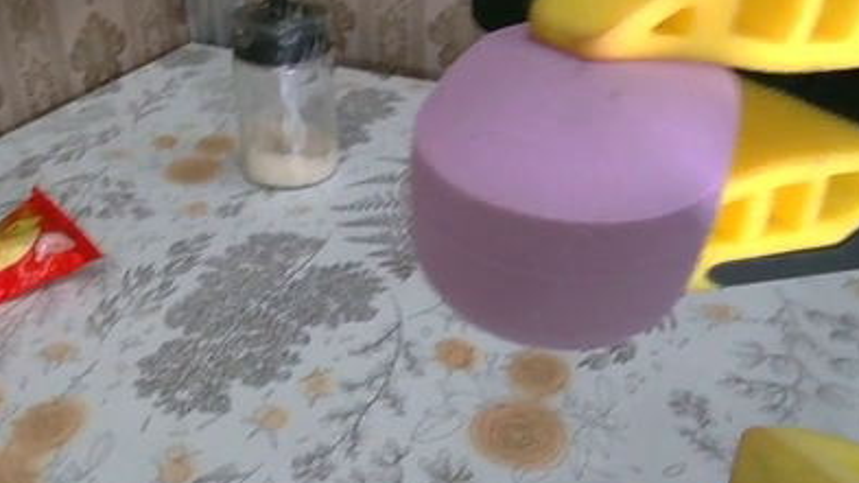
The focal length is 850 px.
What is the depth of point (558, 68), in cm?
11.9
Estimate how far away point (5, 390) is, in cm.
39.5
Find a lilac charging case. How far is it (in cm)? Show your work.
Position in the image: (567, 175)
Edge pixels: (411, 162), (711, 223)
Apparent size = √((711 - 411)² + (223 - 162)²) = 306 px
Physical size ≈ 3.6 cm
Distance = focal length × physical size / apparent size = 850 × 3.6 / 306 = 10.0 cm
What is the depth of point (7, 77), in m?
0.669
